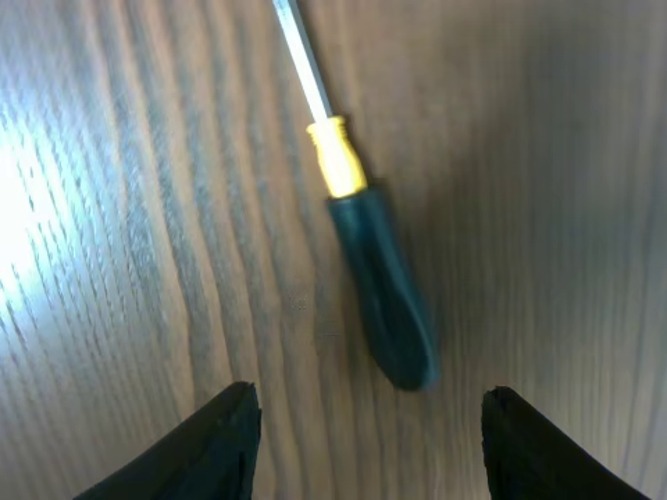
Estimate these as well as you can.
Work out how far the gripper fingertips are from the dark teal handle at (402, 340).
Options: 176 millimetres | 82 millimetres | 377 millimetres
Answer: 82 millimetres
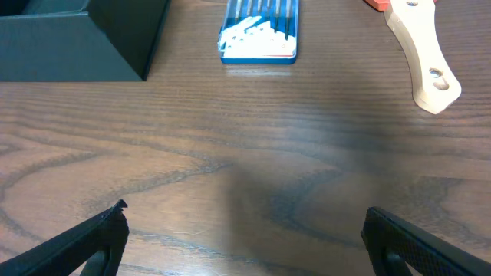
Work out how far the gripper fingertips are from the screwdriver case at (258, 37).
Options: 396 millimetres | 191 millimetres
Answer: 191 millimetres
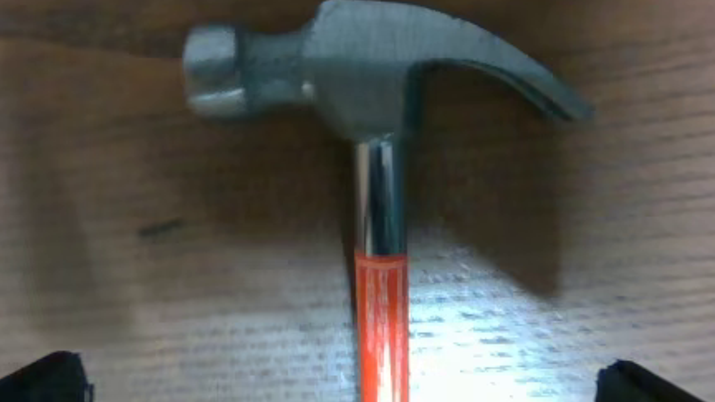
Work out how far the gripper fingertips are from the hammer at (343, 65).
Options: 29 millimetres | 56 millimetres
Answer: 56 millimetres
